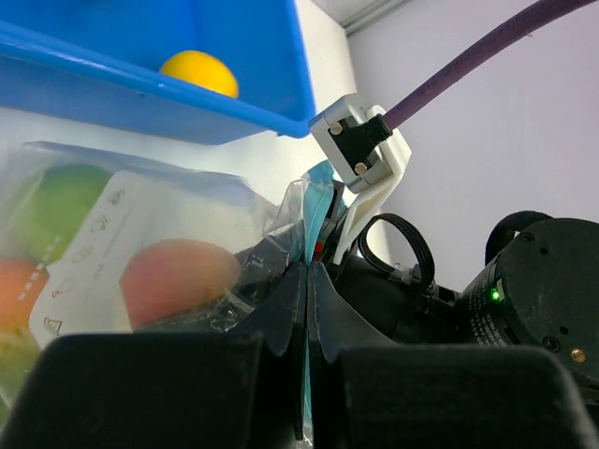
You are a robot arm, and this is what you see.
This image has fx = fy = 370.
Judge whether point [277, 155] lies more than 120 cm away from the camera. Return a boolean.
False
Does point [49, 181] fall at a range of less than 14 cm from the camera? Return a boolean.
False
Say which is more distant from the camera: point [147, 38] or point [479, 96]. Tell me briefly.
Point [479, 96] is the farther one.
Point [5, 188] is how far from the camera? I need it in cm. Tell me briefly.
26.5 cm, roughly.
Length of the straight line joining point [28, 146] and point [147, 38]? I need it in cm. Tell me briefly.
18.4 cm
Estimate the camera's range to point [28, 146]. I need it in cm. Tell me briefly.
I'd say 28.5 cm.
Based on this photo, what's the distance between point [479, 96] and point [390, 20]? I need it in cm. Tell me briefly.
Approximately 28.3 cm.
